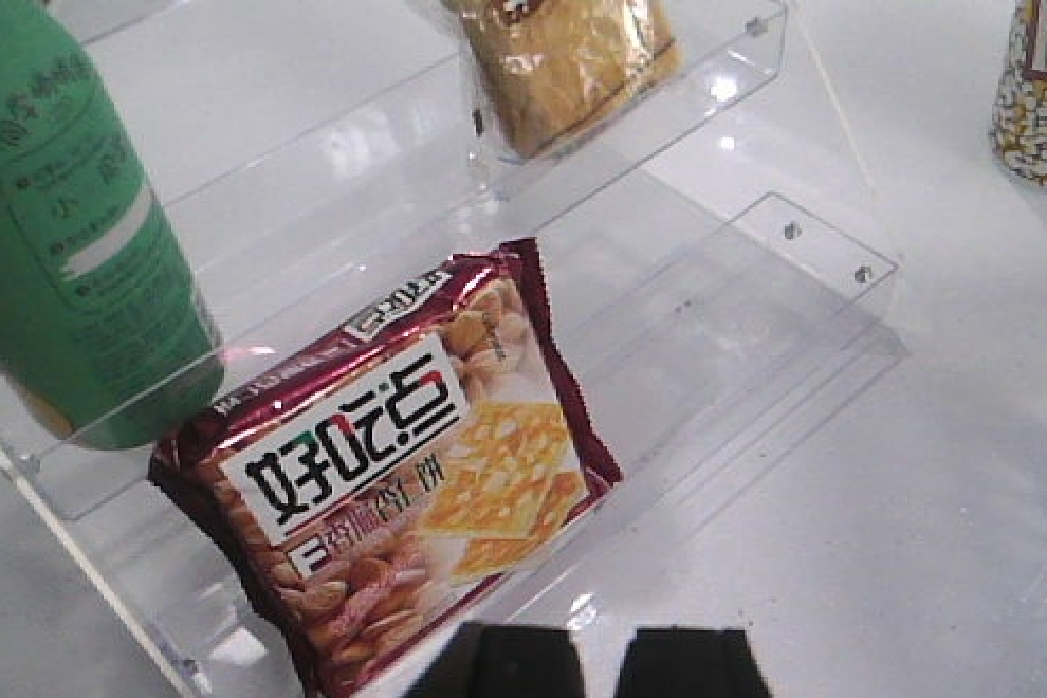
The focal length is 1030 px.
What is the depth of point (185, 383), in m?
0.331
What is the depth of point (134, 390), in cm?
32.7
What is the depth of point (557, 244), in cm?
55.1
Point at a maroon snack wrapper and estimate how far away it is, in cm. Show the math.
Pixel: (407, 464)
Opposite edges: (241, 577), (559, 353)
Apparent span = √((559 − 241)² + (577 − 353)²) = 389 px
Physical span ≈ 13.6 cm
Depth = focal length × physical span / apparent span = 1030 × 13.6 / 389 = 36.0 cm
